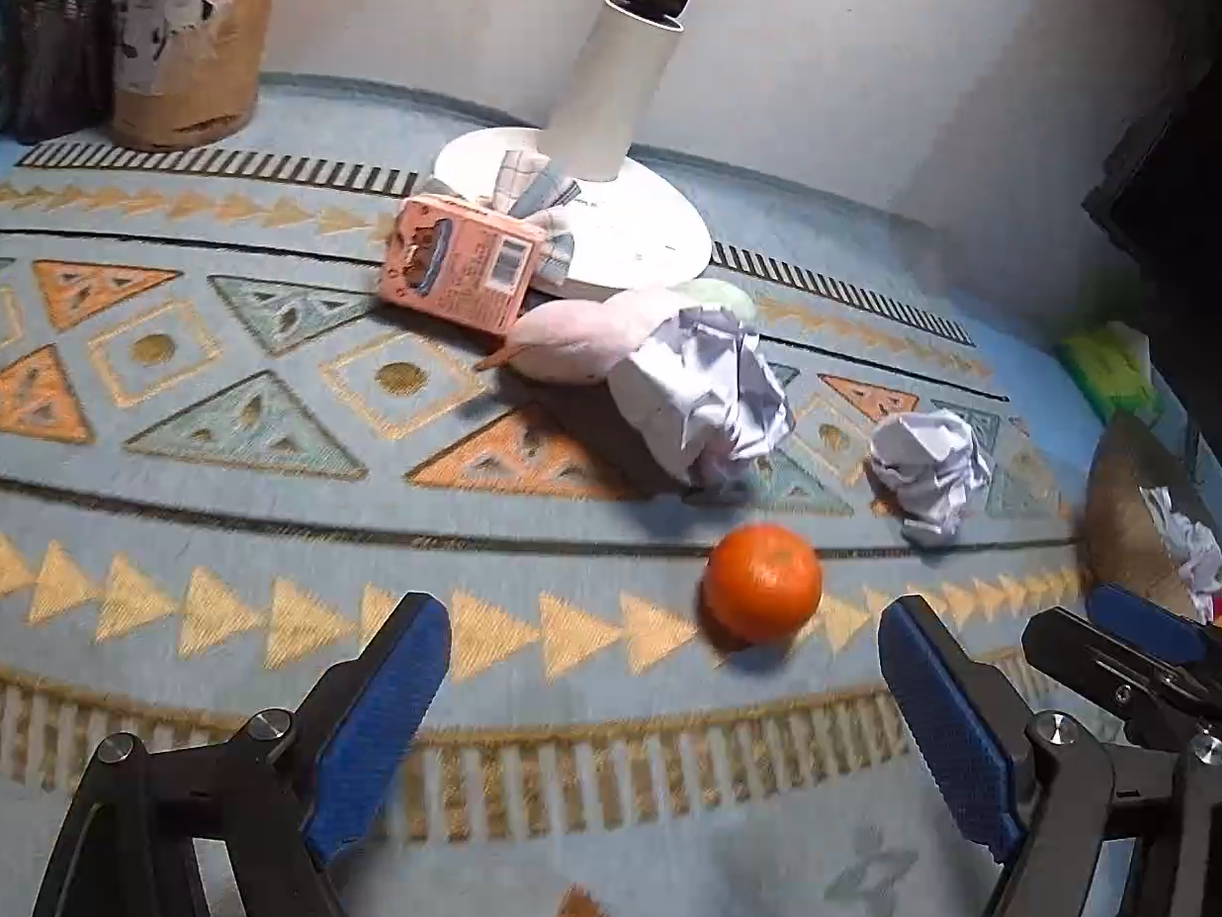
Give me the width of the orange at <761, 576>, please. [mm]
37mm
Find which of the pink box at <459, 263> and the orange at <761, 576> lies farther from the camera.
the pink box
